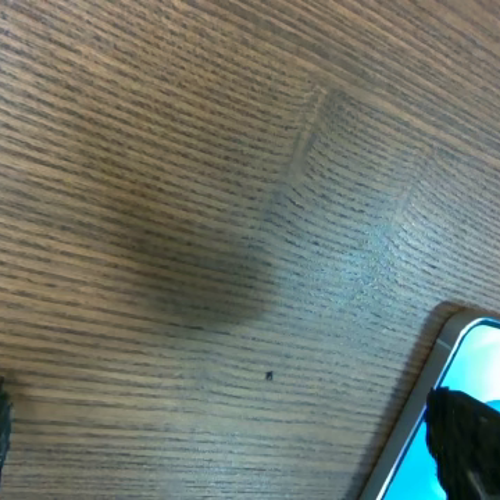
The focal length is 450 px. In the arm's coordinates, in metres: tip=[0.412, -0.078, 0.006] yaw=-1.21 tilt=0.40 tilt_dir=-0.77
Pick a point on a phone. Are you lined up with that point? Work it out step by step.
Phone: at (496, 360)
Going straight down, the gripper lands at: (193, 362)
Offset right in the image ≈ 0.101 m
Offset up in the image ≈ -0.015 m
Image right, in the arm's axes = (cos(yaw), sin(yaw)) = (cos(-1.21), sin(-1.21)) = (0.353, -0.936)
Image up, in the arm's axes = (-sin(yaw), cos(yaw)) = (0.936, 0.353)
Move = offset right · image right + offset up · image up = 0.101 · (0.353, -0.936) + (-0.015) · (0.936, 0.353) = (0.022, -0.100) m
Target = tip + move = (0.412, -0.078) + (0.022, -0.100) = (0.434, -0.178) m
Length of the move = √(0.022² + (-0.100)²) = 0.102 m
Lined up (within 0.02 m)? 0.102 ≥ 0.02, so no
